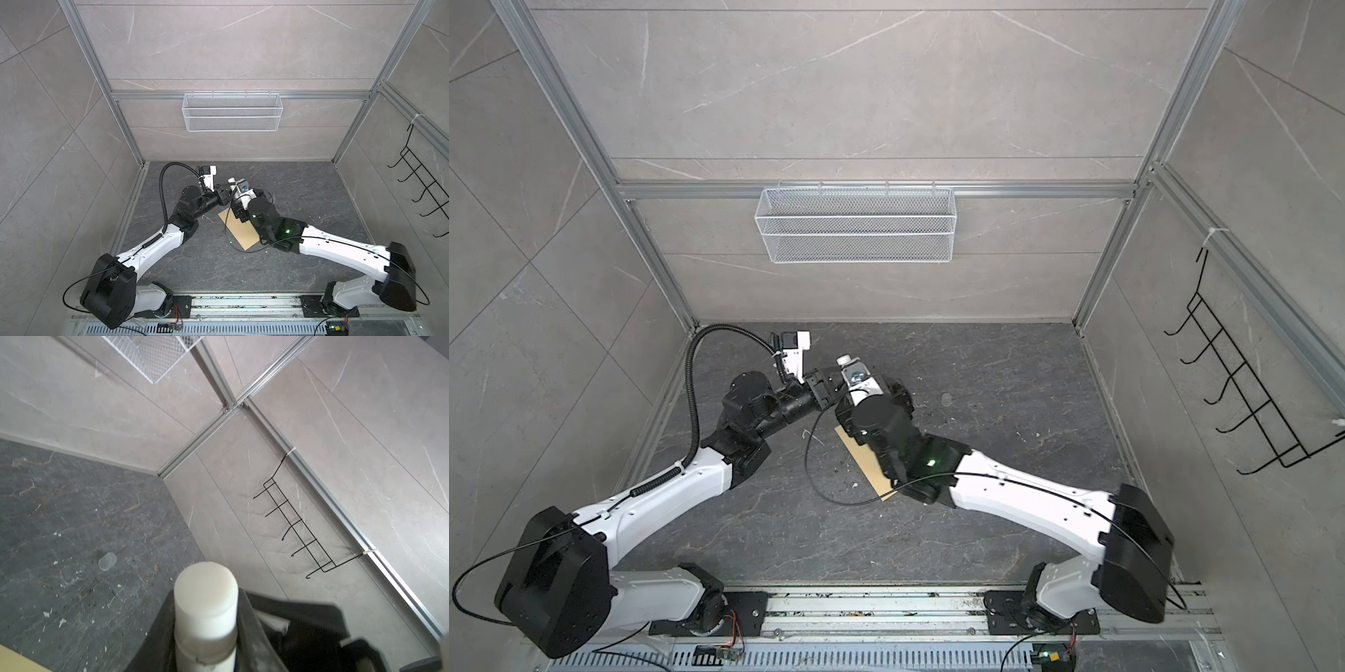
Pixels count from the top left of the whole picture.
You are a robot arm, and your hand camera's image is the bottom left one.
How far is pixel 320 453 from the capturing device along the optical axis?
2.207 ft

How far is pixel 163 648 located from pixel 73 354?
0.49 meters

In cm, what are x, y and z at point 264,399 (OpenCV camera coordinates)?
(15.3, -38.1, 73.3)

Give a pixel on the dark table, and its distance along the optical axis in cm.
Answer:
[25,510], 29.9 cm

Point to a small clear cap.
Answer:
(107, 561)

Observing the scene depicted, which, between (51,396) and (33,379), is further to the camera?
(51,396)

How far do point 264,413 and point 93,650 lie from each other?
77.1cm

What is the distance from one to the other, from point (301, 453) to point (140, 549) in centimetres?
60.7

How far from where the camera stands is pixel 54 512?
13.34 inches

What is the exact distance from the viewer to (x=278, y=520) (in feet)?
2.34

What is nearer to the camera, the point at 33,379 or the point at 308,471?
the point at 33,379

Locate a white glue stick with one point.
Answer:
(205,580)

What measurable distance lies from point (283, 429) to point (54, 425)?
2.282 feet

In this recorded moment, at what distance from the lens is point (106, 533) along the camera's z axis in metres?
0.41

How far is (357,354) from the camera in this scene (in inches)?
25.14

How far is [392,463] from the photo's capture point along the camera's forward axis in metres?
0.61

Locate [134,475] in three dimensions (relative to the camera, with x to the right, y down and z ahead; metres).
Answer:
(-0.323, -0.097, 0.638)

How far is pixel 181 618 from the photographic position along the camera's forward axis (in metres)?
0.06

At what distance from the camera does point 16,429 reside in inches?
13.92

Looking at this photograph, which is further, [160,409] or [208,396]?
[208,396]
